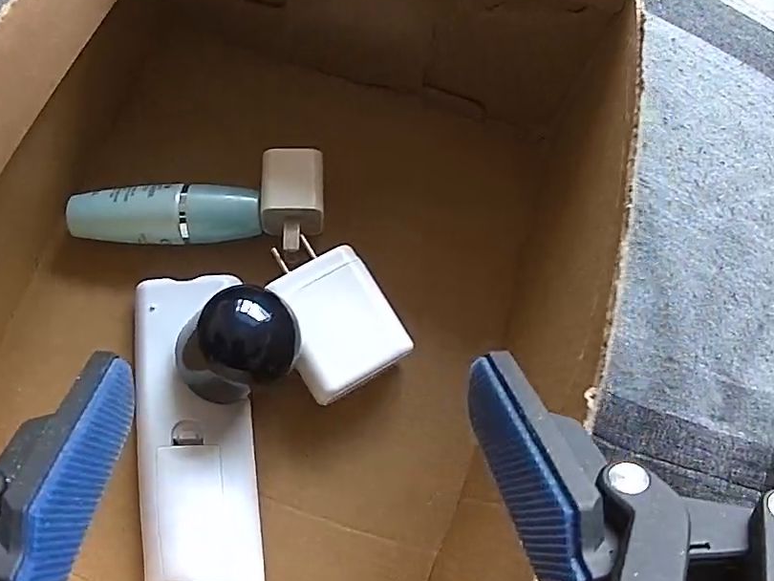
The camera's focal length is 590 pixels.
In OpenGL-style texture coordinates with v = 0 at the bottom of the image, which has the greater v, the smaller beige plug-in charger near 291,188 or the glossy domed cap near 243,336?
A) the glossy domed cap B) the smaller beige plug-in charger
B) the smaller beige plug-in charger
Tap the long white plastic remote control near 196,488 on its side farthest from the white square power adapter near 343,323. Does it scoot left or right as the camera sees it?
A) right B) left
A) right
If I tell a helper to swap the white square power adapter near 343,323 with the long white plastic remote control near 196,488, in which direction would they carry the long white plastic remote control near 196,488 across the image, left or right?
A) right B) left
A) right
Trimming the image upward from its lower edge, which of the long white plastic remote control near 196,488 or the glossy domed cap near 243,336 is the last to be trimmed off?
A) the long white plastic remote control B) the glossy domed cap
B) the glossy domed cap
